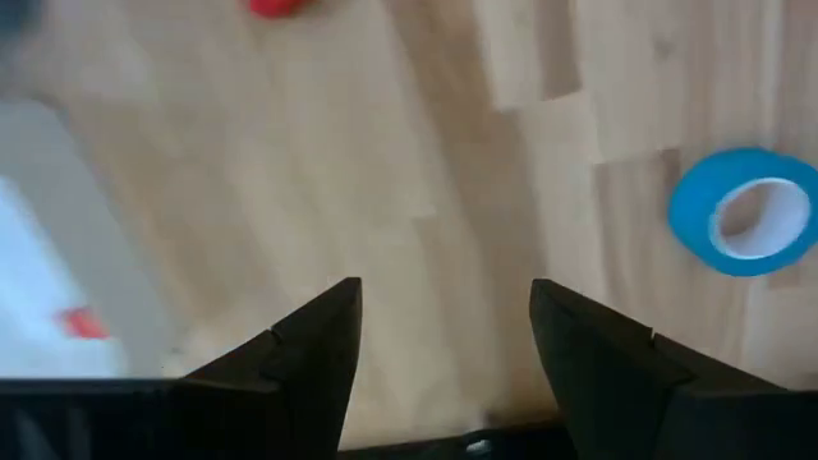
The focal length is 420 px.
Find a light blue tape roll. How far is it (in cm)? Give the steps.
Position in the image: (750, 253)
Endpoints: (743, 148), (743, 275)
Size in pixels = 275 − 148 = 127 px
Physical size ≈ 6.5 cm
Distance from the camera = focal length × physical size ÷ size in pixels = 420 × 6.5 ÷ 127 = 21.5 cm
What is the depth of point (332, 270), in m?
0.262
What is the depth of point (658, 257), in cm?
23.9
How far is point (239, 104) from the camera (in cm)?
22.7
